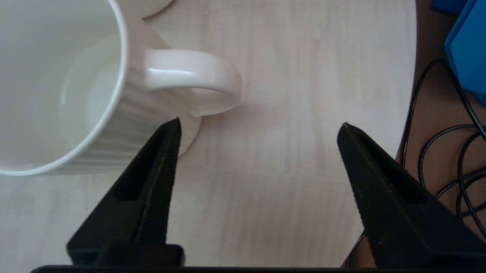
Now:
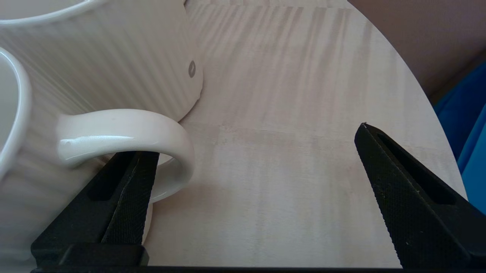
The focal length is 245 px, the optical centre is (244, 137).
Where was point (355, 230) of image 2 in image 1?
[321, 65]
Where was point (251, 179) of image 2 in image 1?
[239, 39]
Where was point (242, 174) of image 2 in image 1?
[232, 37]
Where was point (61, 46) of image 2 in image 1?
out of view
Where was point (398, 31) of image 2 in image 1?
out of view
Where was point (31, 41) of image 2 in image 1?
out of view
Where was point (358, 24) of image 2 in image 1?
out of view
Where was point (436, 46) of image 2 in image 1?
out of view
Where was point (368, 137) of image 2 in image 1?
on the gripper
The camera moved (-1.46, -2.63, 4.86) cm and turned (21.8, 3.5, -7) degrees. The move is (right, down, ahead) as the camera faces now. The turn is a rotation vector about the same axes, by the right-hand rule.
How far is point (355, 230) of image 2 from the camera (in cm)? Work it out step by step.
In image 1: (321, 65)
Lens distortion: small
With the camera's turn undone = (321, 65) rotated by (-21.8, -3.5, 7) degrees = (305, 169)
Shift in y = 169 - 230 = -61 px
Pixels from centre = 169 - 137 = 32 px
Depth = (focal length * move down - pixels from centre * move ahead) / shift = (245 * (-2.63) - 32 * 4.86) / (-61) = (-644.35 - 155.52) / (-61) = -799.87 / (-61) = 13.1 cm
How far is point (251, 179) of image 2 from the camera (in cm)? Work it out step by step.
In image 1: (239, 39)
Lens distortion: small
With the camera's turn undone = (239, 39) rotated by (-21.8, -3.5, 7) degrees = (230, 136)
Shift in y = 136 - 179 = -43 px
Pixels from centre = 136 - 137 = -1 px
Depth = (focal length * move down - pixels from centre * move ahead) / shift = (245 * (-2.63) - (-1) * 4.86) / (-43) = (-644.35 - (-4.86)) / (-43) = -639.49 / (-43) = 14.9 cm
